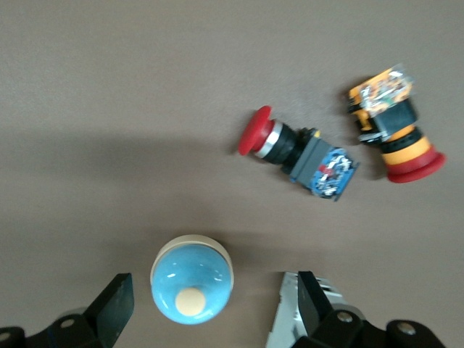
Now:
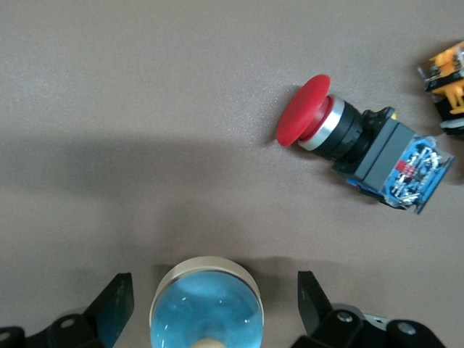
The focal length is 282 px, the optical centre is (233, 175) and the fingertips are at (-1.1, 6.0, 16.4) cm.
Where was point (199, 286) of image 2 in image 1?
[186, 255]
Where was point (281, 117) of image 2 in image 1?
[242, 133]
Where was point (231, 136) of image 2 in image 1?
[207, 147]
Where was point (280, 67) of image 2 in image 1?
[242, 96]
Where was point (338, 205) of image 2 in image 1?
[286, 196]
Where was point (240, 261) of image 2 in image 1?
[216, 237]
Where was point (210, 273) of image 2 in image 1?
[194, 246]
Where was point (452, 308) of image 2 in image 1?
[374, 271]
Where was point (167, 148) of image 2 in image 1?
[161, 154]
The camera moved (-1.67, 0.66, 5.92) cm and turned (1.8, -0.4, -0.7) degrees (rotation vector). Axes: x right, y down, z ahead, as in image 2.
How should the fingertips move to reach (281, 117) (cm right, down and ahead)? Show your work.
In image 1: (242, 133)
Lens distortion: small
Without the rotation = (242, 133) rotated by (-1.8, 0.4, 0.7) degrees = (244, 142)
Disparity in x = 244 − 281 = -37 px
Pixels from centre = 244 − 233 = 11 px
Depth = (focal length × move right − pixels from centre × move ahead) ÷ disparity = (282 × (-1.67) − 11 × 5.92) ÷ (-37) = (-470.94 − 65.12) ÷ (-37) = -536.06 ÷ (-37) = 14.5 cm
Right of the camera = (x − centre x) × depth ÷ focal length = (281 − 233) × 14.5 ÷ 282 = 2.5 cm
Down from the camera = (y − centre y) × depth ÷ focal length = (117 − 175) × 14.5 ÷ 282 = -3.0 cm
From the fingertips = (right, down, depth) − fingertips = (2.5, -3.0, 14.5) − (-1.1, 6.0, 16.4) = (3.6, -9.0, -1.9) cm
If I closed now, would that point be between the fingertips? no
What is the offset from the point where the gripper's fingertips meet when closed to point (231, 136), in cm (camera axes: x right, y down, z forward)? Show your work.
In image 1: (207, 147)
Lens distortion: small
Without the rotation = (207, 147) rotated by (-1.8, 0.4, 0.7) degrees = (209, 156)
Disparity in x = 209 − 231 = -22 px
Pixels from centre = 209 − 233 = -24 px
Depth = (focal length × move right − pixels from centre × move ahead) ÷ disparity = (282 × (-1.67) − (-24) × 5.92) ÷ (-22) = (-470.94 − (-142.08)) ÷ (-22) = -328.86 ÷ (-22) = 14.9 cm
Right of the camera = (x − centre x) × depth ÷ focal length = (231 − 233) × 14.9 ÷ 282 = -0.1 cm
Down from the camera = (y − centre y) × depth ÷ focal length = (136 − 175) × 14.9 ÷ 282 = -2.1 cm
From the fingertips = (right, down, depth) − fingertips = (-0.1, -2.1, 14.9) − (-1.1, 6.0, 16.4) = (1.0, -8.1, -1.5) cm
If I closed now, would that point be between the fingertips? no
